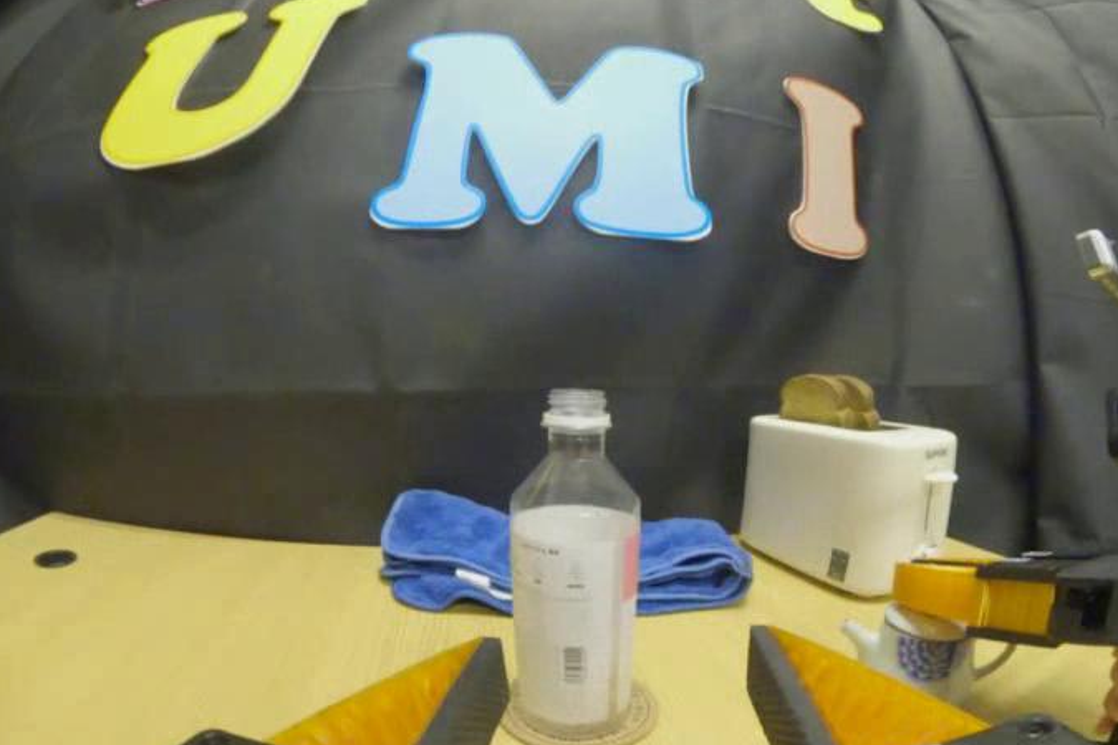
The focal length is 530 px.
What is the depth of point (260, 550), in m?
0.493
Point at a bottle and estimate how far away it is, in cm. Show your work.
Position in the image: (572, 505)
Opposite edges: (510, 562), (638, 562)
Size in the image = 638 - 510 = 128 px
True size ≈ 6.0 cm
Depth = focal length · true size / size in the image = 530 · 6.0 / 128 = 24.8 cm
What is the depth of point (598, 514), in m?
0.233
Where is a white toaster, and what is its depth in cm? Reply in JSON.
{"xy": [843, 485], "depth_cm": 45.5}
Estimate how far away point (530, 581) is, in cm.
23.6
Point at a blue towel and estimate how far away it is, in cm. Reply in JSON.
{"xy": [446, 535], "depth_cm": 51.4}
